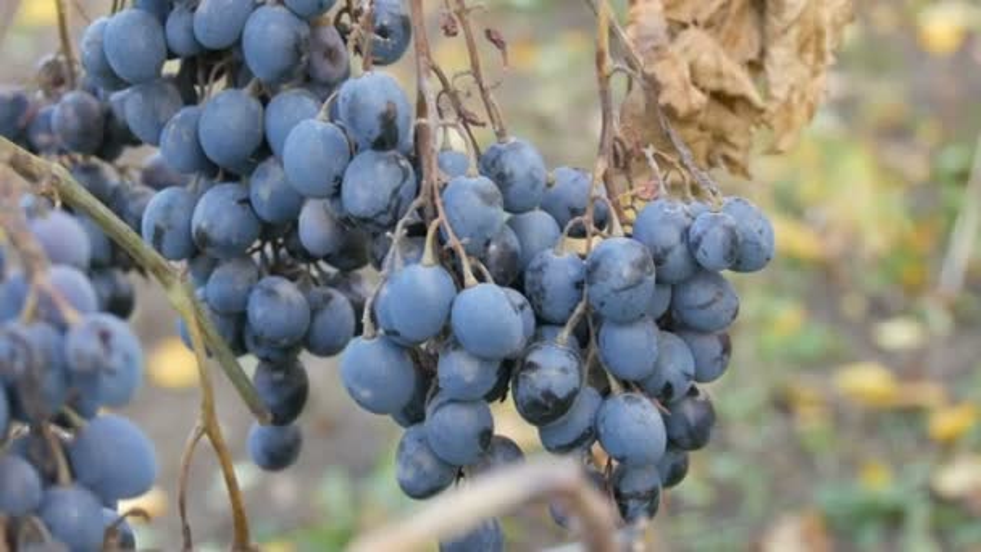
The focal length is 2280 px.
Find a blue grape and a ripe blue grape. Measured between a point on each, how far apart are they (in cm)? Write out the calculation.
Blue grape: at (107, 355), depth ≈ 35.9 cm
Ripe blue grape: at (113, 459), depth ≈ 38.2 cm
Gap across the image ≈ 1.8 cm
Depth gap = 38.2 - 35.9 = 2.3 cm
Total distance = √(gap across the image² + depth gap²) = √(1.8² + 2.3²) = 2.9 cm
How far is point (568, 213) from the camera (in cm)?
46.1
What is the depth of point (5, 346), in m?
0.354
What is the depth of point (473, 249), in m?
0.426
